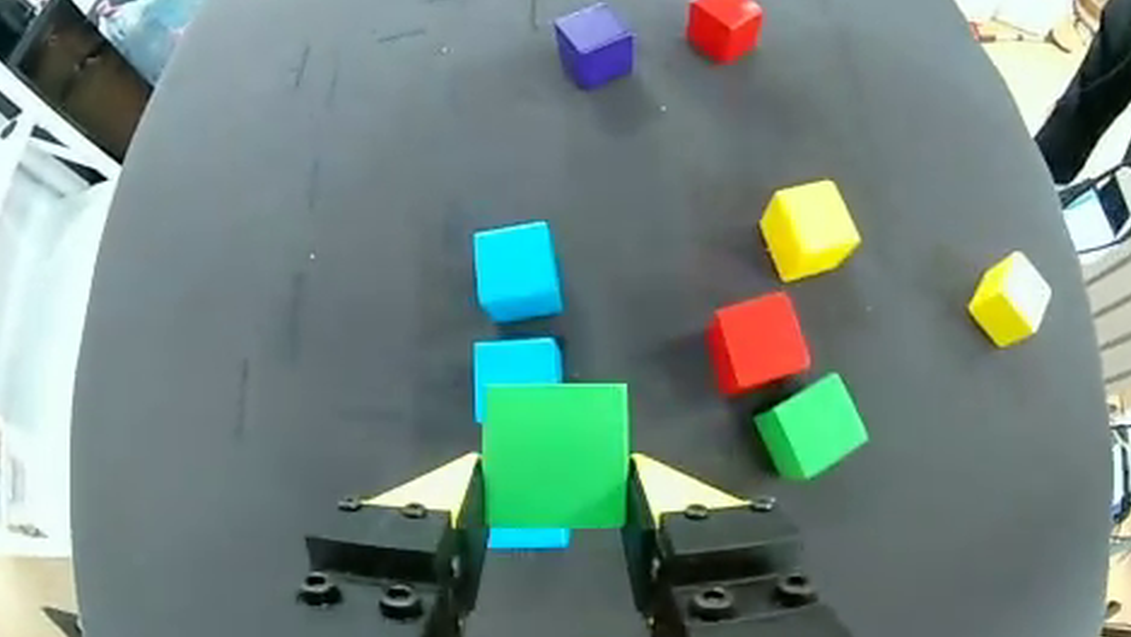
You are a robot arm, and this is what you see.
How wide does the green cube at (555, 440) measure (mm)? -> 31mm.
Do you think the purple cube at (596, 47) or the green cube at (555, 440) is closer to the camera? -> The green cube.
